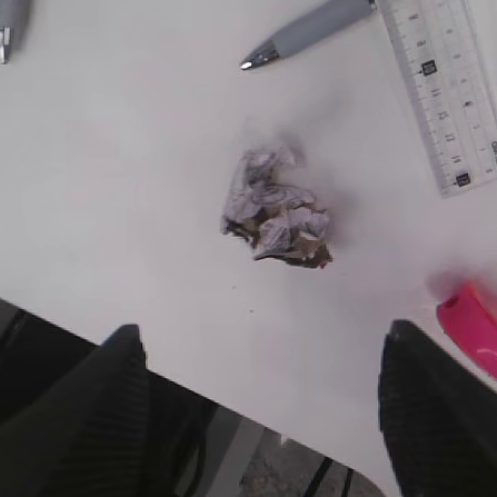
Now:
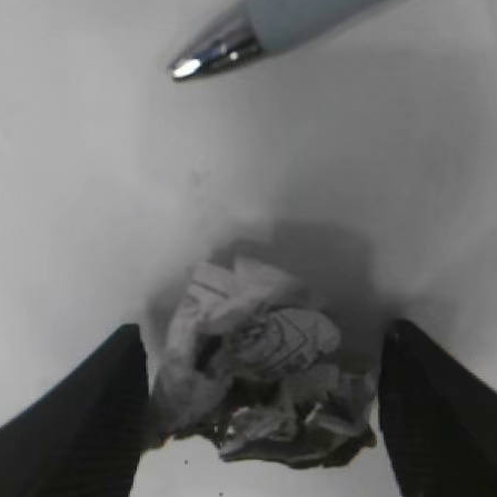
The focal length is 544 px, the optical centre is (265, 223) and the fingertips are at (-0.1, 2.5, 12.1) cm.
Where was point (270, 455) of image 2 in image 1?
[277, 253]
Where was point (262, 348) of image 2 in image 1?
[275, 196]
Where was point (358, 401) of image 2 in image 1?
[321, 227]
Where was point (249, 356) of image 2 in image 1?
[269, 198]
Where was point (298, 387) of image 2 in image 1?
[292, 217]
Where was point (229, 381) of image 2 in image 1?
[259, 207]
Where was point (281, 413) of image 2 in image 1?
[283, 223]
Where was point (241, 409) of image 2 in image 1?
[265, 222]
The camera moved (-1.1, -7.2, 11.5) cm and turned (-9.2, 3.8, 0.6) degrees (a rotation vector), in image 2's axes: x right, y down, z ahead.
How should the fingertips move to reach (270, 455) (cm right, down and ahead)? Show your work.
Match in image 1: (277, 253)
Lens distortion: small
With the camera's turn undone = (277, 253) rotated by (9.2, -3.8, -0.6) degrees = (241, 165)
Disparity in y = 165 - 455 = -290 px
Pixels from centre = 165 - 223 = -58 px
Depth = (focal length · move down - pixels from centre · move ahead) / disparity = (544 · (-7.2) - (-58) · 11.5) / (-290) = (-3916.8 - (-667)) / (-290) = -3249.8 / (-290) = 11.2 cm
Right of the camera = (x - centre x) · depth / focal length = (270 - 265) · 11.2 / 544 = 0.1 cm
Down from the camera = (y - centre y) · depth / focal length = (455 - 223) · 11.2 / 544 = 4.8 cm
From the fingertips = (right, down, depth) - fingertips = (0.1, 4.8, 11.2) - (-0.1, 2.5, 12.1) = (0.2, 2.3, -0.9) cm
Is that point where the fingertips would close? maybe
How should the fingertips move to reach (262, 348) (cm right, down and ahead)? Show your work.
Match in image 1: (275, 196)
Lens distortion: small
With the camera's turn undone = (275, 196) rotated by (9.2, -3.8, -0.6) degrees = (238, 107)
Disparity in y = 107 - 348 = -241 px
Pixels from centre = 107 - 223 = -116 px
Depth = (focal length · move down - pixels from centre · move ahead) / disparity = (544 · (-7.2) - (-116) · 11.5) / (-241) = (-3916.8 - (-1334)) / (-241) = -2582.8 / (-241) = 10.7 cm
Right of the camera = (x - centre x) · depth / focal length = (262 - 265) · 10.7 / 544 = -0.1 cm
Down from the camera = (y - centre y) · depth / focal length = (348 - 223) · 10.7 / 544 = 2.5 cm
From the fingertips = (right, down, depth) - fingertips = (-0.1, 2.5, 10.7) - (-0.1, 2.5, 12.1) = (0.0, 0.0, -1.4) cm
Is that point where the fingertips would close? yes
